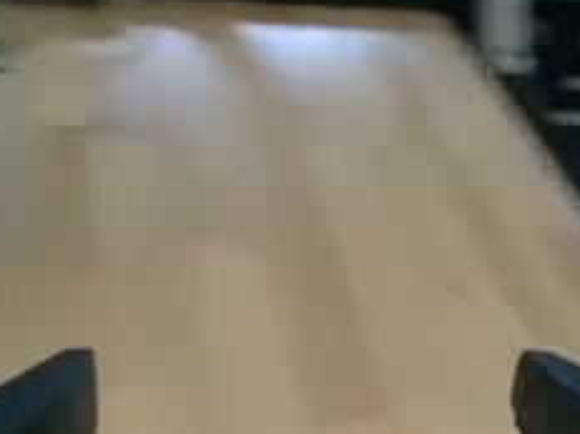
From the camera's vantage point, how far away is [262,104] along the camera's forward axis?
1.963 ft

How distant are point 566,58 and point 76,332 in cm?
60.1

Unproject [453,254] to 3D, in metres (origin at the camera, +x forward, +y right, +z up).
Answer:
(0.509, 0.100, -0.024)

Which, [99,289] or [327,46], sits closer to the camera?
[99,289]

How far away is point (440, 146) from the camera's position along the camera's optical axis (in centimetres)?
60.1

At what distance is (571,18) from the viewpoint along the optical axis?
0.792m

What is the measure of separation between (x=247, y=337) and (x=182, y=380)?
46 mm

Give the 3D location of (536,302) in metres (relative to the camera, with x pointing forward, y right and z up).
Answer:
(0.489, 0.144, -0.051)

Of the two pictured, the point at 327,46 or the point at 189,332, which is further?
the point at 327,46

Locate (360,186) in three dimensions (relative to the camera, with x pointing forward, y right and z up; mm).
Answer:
(544, 45, 20)

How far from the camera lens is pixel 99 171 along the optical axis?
0.505 m

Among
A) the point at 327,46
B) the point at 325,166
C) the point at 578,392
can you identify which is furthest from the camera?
the point at 327,46

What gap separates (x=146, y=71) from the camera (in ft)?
1.989

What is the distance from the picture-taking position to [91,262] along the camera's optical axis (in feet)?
1.458

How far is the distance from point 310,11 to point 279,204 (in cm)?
27.7

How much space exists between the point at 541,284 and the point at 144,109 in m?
0.287

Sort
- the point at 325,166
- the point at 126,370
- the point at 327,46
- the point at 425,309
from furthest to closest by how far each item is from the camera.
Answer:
the point at 327,46 > the point at 325,166 > the point at 425,309 > the point at 126,370

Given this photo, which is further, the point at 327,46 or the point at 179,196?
the point at 327,46

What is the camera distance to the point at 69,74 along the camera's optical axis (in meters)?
0.584

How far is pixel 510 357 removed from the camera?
0.450 meters

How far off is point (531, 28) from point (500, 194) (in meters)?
0.286

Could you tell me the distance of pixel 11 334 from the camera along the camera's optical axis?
39.5cm

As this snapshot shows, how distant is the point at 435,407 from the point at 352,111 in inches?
10.57
